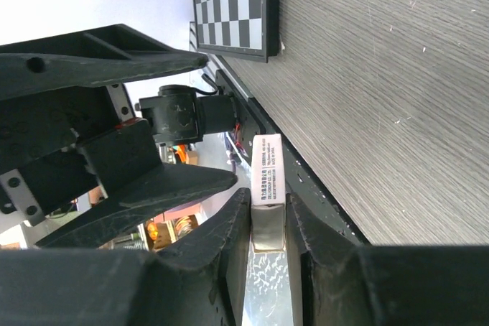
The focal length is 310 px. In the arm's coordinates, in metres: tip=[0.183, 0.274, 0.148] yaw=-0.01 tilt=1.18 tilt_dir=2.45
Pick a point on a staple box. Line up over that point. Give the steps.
Staple box: at (267, 161)
Going straight down, the gripper lands at: (446, 160)
Offset right in the picture ≈ -0.005 m
Offset up in the picture ≈ 0.015 m
Picture right, in the arm's axes = (cos(yaw), sin(yaw)) = (cos(-0.01), sin(-0.01)) = (1.000, -0.010)
Picture up, in the arm's axes = (-sin(yaw), cos(yaw)) = (0.010, 1.000)
Move = offset right × picture right + offset up × picture up = -0.005 × (1.000, -0.010) + 0.015 × (0.010, 1.000) = (-0.005, 0.015) m
Target = tip + move = (0.183, 0.274) + (-0.005, 0.015) = (0.178, 0.289) m
Distance to move = √((-0.005)² + 0.015²) = 0.016 m
Lined up before the move (within 0.02 m)? 0.016 < 0.02, so yes
